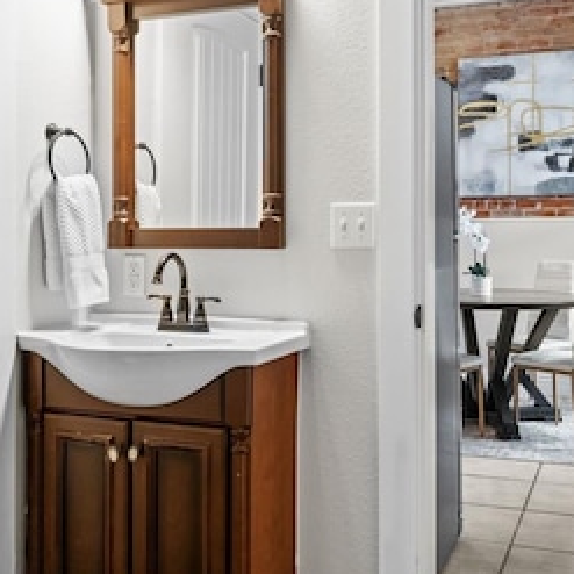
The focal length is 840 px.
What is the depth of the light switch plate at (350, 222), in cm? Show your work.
Edge pixels: (352, 202), (352, 249)
Actual size ≈ 12.0 cm
Size in pixels = 249 - 202 = 47 px
Distance from the camera = focal length × actual size / size in pixels = 840 × 12.0 / 47 = 214.5 cm
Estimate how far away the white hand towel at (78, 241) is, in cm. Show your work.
Edge pixels: (73, 174), (89, 309)
Actual size ≈ 37.0 cm
Size in pixels = √((89 - 73)² + (309 - 174)²) = 136 px
Distance from the camera = focal length × actual size / size in pixels = 840 × 37.0 / 136 = 228.5 cm
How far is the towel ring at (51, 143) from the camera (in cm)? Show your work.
Edge pixels: (56, 124), (56, 177)
Actual size ≈ 14.6 cm
Size in pixels = 177 - 124 = 53 px
Distance from the camera = focal length × actual size / size in pixels = 840 × 14.6 / 53 = 231.4 cm
